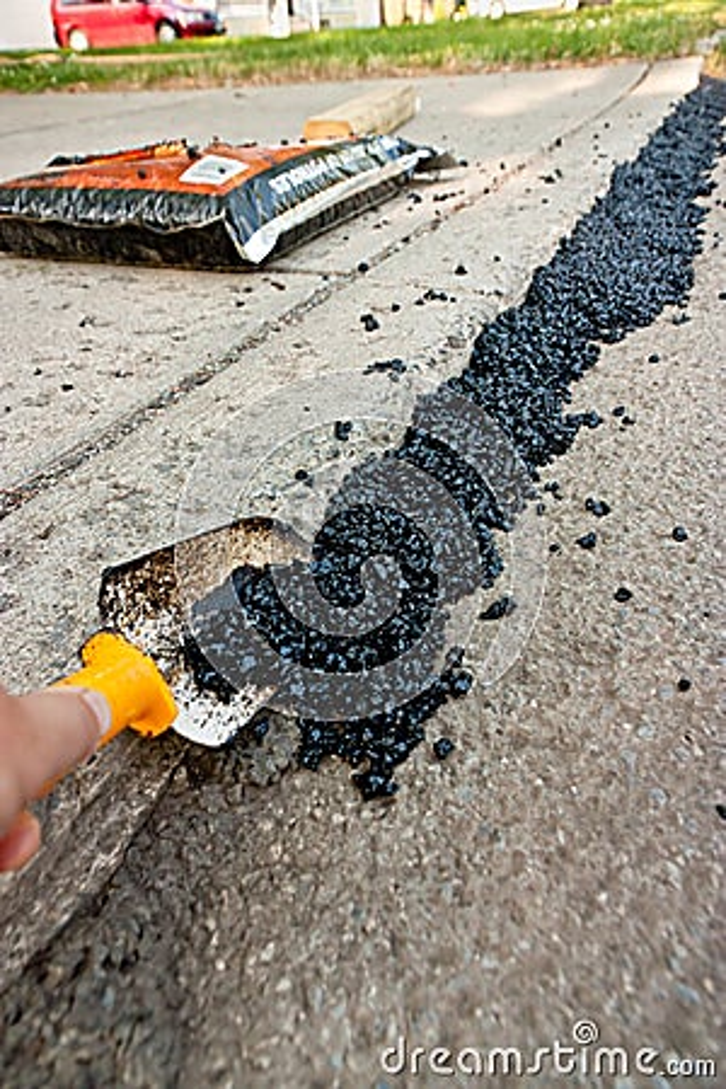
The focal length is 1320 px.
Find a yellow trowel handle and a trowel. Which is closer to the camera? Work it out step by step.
Yellow trowel handle: pixel (124, 686), depth ≈ 64.2 cm
Trowel: pixel (165, 642), depth ≈ 72.7 cm
Compare the depths: 64.2 < 72.7
Answer: yellow trowel handle
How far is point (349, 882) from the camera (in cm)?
63.9
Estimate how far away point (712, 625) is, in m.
0.77
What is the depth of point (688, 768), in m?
0.68
